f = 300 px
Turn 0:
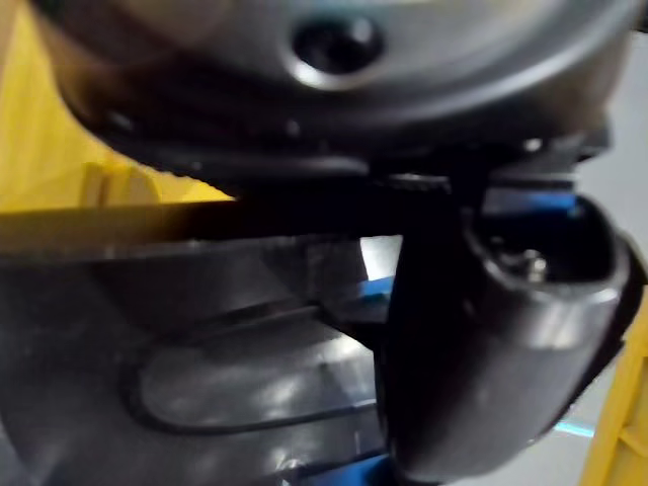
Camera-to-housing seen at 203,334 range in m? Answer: around 0.080 m
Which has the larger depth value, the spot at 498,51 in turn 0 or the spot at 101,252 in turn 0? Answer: the spot at 101,252 in turn 0
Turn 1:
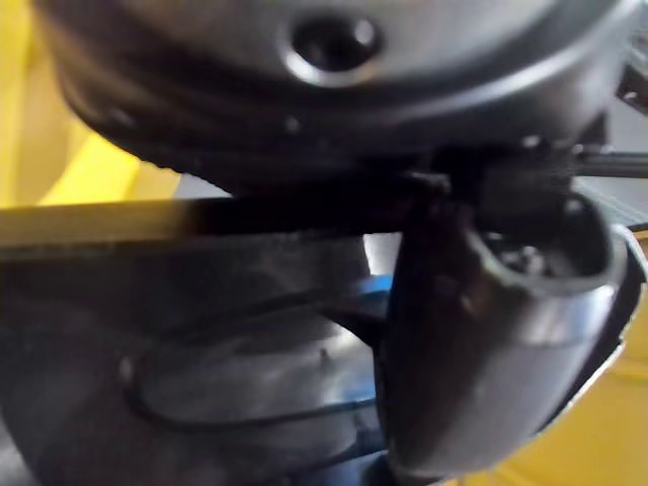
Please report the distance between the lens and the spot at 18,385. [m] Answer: around 0.079 m
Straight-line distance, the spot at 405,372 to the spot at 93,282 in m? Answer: around 0.077 m
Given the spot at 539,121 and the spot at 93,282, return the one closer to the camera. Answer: the spot at 539,121
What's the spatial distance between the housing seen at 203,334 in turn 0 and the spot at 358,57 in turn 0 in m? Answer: around 0.072 m
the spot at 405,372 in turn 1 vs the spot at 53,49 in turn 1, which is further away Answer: the spot at 405,372 in turn 1
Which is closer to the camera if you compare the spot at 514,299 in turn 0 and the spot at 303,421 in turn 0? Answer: the spot at 514,299 in turn 0
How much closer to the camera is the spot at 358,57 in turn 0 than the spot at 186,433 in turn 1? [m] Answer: 0.050 m
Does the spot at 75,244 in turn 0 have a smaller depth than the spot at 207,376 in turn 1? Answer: yes
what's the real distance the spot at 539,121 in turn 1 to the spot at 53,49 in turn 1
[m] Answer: around 0.078 m
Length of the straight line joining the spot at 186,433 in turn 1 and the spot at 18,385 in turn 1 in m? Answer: around 0.046 m
